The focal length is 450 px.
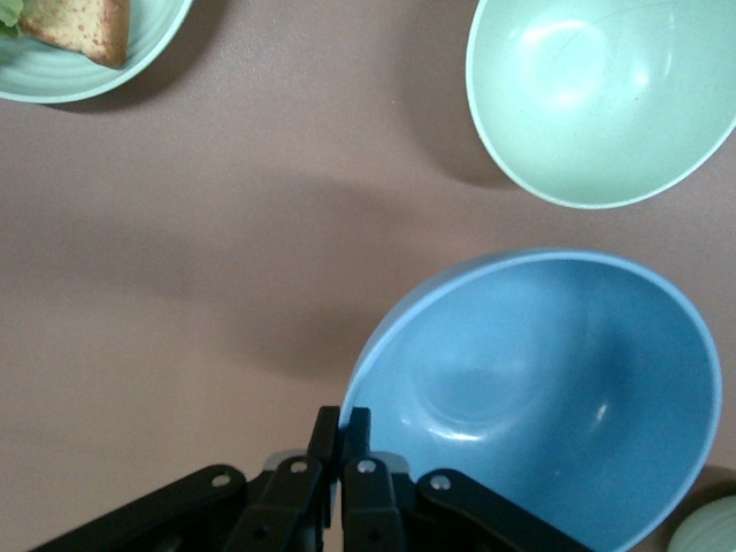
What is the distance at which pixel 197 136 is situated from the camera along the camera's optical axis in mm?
265

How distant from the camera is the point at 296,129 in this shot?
0.264m

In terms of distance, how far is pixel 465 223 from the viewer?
281mm

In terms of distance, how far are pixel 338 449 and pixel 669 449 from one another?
11.4 centimetres

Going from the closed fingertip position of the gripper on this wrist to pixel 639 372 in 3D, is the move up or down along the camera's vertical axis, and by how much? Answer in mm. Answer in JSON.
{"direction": "up", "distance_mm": 29}

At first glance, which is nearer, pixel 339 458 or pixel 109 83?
pixel 339 458

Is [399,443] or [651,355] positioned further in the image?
[399,443]

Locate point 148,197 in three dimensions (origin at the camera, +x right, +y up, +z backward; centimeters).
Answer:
(-13.9, 5.2, -27.7)

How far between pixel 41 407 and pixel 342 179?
0.919 feet

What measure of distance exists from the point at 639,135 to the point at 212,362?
0.991 ft

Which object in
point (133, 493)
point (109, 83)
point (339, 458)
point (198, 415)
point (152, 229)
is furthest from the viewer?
point (133, 493)

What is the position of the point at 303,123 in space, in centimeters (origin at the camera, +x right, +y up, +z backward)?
(-4.1, 9.3, -26.3)

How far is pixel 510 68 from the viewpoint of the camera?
24.0 centimetres

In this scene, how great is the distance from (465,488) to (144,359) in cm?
27.6

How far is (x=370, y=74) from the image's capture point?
0.833ft

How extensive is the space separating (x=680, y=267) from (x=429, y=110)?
19.3 cm

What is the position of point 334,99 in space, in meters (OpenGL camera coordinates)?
(-0.022, 0.106, -0.258)

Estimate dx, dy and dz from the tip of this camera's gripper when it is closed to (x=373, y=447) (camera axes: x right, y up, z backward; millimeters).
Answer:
(11, -4, -13)

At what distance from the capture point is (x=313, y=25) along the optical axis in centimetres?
24.6

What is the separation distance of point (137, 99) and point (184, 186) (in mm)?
55

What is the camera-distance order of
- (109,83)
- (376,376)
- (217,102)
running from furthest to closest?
(217,102), (109,83), (376,376)

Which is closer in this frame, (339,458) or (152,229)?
(339,458)

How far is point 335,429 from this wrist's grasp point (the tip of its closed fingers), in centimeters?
2.6

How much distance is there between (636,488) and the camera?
0.520 feet

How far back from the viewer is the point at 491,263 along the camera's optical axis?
128mm

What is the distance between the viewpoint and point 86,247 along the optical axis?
0.287 meters

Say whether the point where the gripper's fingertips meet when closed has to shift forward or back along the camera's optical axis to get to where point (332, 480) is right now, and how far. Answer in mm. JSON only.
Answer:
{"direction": "back", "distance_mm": 31}
